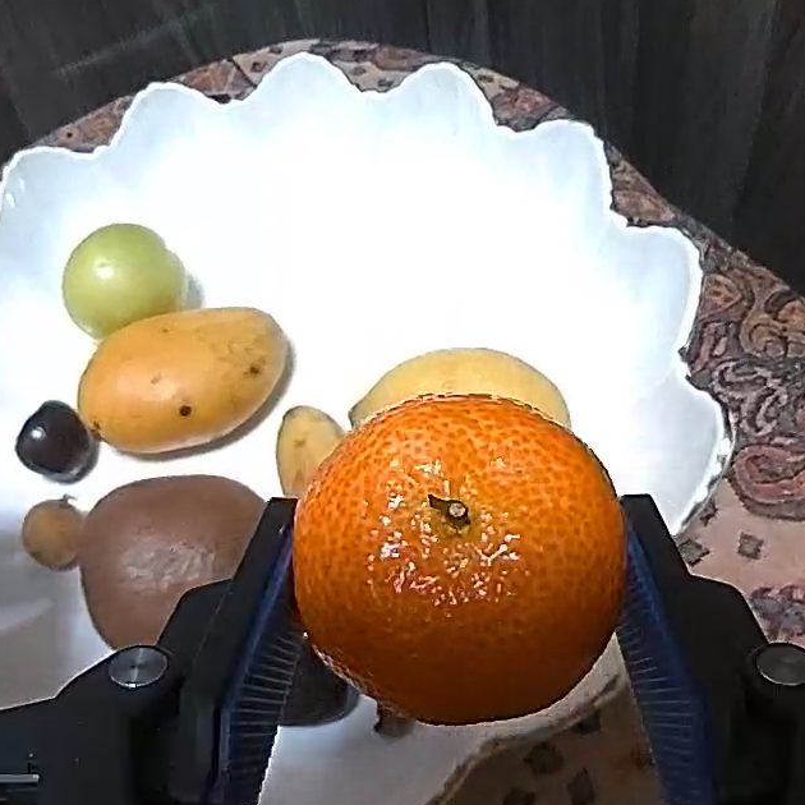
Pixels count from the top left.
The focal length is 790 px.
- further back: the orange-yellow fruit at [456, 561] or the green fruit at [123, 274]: the green fruit
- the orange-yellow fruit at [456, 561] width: 4.2 centimeters
